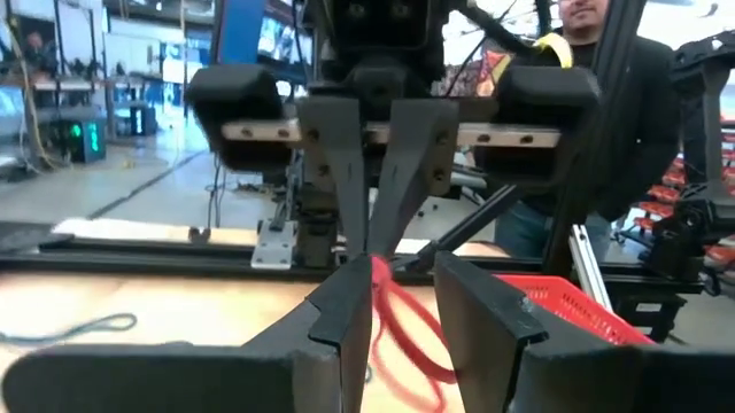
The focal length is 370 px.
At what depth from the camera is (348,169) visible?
0.157m

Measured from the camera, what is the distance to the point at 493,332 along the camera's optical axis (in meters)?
0.068

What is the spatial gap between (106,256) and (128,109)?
15.644 ft

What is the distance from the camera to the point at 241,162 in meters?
0.201

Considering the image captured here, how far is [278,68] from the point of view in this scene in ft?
3.569

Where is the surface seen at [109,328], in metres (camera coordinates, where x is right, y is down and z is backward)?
(-0.252, 0.114, -0.355)

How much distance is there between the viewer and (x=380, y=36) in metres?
0.172

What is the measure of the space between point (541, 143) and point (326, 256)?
35.5cm

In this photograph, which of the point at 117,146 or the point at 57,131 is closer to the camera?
the point at 57,131

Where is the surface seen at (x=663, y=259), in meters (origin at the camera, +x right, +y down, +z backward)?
(0.491, 0.083, -0.617)

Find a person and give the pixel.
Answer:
(639, 121)

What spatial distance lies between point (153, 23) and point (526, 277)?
499.2 cm

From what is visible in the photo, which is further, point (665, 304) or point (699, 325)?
point (699, 325)

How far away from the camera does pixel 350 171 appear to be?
15.7 centimetres

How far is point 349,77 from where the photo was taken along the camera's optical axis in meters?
0.176

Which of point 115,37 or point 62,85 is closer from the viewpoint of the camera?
point 62,85

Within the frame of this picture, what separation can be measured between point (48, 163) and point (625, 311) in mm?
4768

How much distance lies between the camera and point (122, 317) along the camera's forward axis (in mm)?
375
